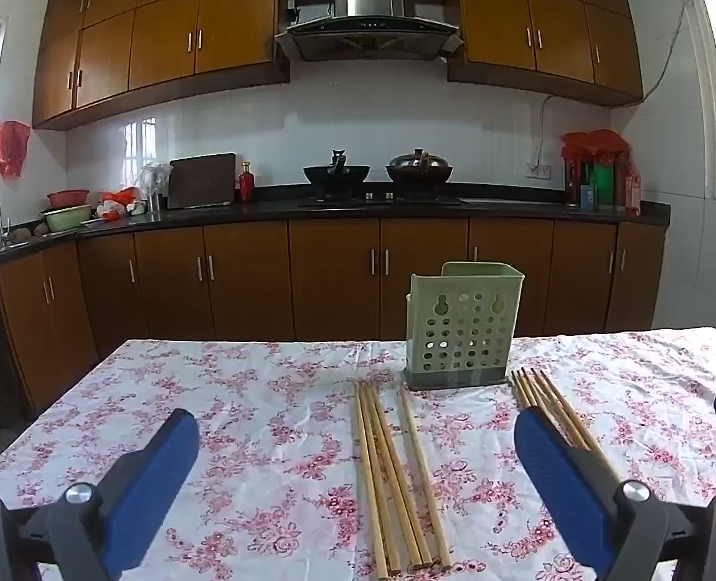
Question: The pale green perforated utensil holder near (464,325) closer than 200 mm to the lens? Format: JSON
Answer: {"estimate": false}

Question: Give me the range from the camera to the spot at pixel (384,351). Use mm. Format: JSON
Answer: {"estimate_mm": 531}

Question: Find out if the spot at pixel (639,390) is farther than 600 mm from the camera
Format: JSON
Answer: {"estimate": false}

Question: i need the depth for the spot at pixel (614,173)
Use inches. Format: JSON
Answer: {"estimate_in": 66.9}

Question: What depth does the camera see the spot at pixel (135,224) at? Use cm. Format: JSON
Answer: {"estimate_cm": 149.1}

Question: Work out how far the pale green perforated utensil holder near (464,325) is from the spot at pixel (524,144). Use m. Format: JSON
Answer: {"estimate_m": 1.910}

